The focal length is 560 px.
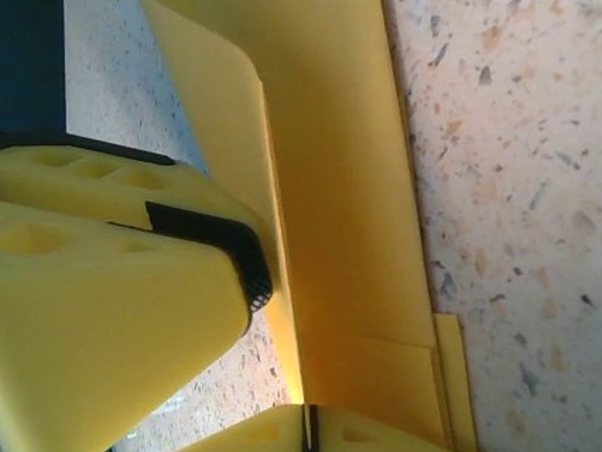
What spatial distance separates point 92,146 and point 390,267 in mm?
77

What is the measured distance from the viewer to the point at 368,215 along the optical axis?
9.0cm

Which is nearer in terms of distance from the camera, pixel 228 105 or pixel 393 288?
pixel 393 288

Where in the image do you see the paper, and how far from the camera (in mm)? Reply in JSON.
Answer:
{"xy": [332, 168], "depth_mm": 96}

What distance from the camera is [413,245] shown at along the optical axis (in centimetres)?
8.3

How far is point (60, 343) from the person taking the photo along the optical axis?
0.235 ft

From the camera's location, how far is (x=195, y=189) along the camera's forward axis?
0.108 m

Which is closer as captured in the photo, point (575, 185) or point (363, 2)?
point (575, 185)

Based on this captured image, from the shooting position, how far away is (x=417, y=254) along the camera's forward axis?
0.082 meters

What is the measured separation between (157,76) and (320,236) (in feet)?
0.462

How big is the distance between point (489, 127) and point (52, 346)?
0.063m

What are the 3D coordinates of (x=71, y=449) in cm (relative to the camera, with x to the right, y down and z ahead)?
(-3.1, 3.0, 7.4)

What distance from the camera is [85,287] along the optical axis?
0.073 metres

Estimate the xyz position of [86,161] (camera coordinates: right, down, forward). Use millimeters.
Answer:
(-45, -13, 116)

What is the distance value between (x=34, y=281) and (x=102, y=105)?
0.953 feet

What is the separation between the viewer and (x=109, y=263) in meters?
0.075

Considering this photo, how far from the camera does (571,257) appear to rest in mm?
61

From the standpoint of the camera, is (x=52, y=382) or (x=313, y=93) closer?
(x=52, y=382)
